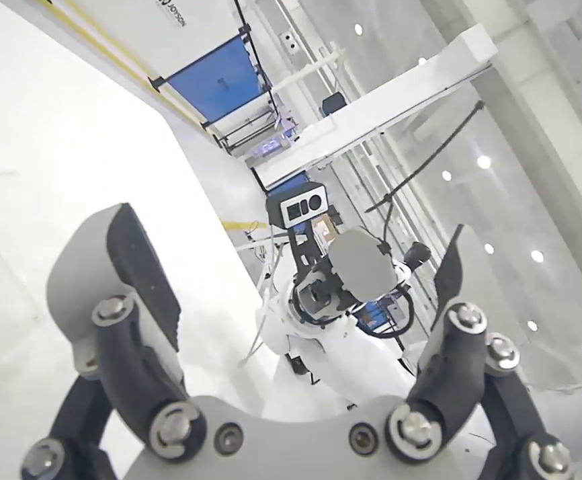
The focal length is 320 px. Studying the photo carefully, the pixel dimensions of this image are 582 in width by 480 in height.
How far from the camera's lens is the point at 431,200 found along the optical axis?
5.847 metres

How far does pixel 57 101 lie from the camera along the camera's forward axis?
36.4 cm

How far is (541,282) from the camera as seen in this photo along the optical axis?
475.7 centimetres

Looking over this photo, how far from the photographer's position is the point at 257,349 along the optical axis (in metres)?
0.554

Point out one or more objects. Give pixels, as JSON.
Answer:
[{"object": "tie", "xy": [423, 161]}]

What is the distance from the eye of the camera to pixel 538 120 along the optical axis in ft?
11.383

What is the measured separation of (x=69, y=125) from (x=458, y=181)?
5954 millimetres

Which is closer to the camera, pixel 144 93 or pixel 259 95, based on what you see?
pixel 144 93

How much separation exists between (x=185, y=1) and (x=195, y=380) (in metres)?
3.005

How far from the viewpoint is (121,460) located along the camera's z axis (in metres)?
0.222

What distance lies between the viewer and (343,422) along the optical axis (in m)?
0.060

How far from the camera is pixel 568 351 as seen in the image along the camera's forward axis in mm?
4776

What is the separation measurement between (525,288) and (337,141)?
3873 mm

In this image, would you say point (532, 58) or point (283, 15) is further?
point (283, 15)

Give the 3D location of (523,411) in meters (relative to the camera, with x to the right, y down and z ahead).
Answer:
(0.056, 0.041, 0.076)

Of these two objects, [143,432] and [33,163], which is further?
[33,163]

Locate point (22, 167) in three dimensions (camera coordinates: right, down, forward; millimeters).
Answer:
(-234, -62, 269)

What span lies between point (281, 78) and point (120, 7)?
364.3 centimetres
